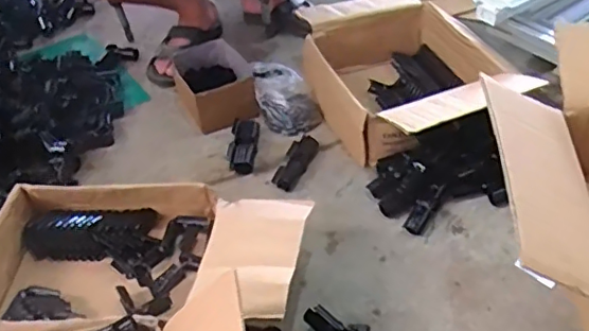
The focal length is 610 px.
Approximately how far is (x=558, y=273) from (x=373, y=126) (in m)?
0.560

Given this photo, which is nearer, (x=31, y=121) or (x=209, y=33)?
(x=31, y=121)

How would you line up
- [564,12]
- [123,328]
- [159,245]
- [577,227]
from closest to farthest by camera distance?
[577,227]
[123,328]
[159,245]
[564,12]

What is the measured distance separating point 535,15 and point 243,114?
63.0cm

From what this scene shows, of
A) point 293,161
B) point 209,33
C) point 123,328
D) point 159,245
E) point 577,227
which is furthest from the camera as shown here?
point 209,33

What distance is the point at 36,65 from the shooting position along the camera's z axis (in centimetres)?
139.9

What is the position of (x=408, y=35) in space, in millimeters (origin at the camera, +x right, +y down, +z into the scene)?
(256, -292, 1378)

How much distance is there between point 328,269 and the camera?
1.009m

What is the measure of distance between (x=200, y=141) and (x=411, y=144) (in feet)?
1.412

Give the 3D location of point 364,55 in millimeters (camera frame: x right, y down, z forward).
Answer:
(158, -246, 1374)

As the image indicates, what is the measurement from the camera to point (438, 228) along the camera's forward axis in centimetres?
104.1

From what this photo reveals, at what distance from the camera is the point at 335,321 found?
0.881 m

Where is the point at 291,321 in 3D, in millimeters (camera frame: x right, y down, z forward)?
(-4, 234, 916)

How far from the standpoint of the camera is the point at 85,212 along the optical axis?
1028mm

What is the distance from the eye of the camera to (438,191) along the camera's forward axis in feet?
3.500

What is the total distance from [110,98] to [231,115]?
0.993 ft

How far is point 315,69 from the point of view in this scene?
4.225 ft

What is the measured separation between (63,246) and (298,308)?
1.325 feet

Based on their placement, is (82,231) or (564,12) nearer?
(82,231)

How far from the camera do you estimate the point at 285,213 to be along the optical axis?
3.023 ft

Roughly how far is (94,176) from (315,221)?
1.470ft

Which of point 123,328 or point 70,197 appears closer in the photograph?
point 123,328

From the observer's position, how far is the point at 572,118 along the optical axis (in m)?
0.822
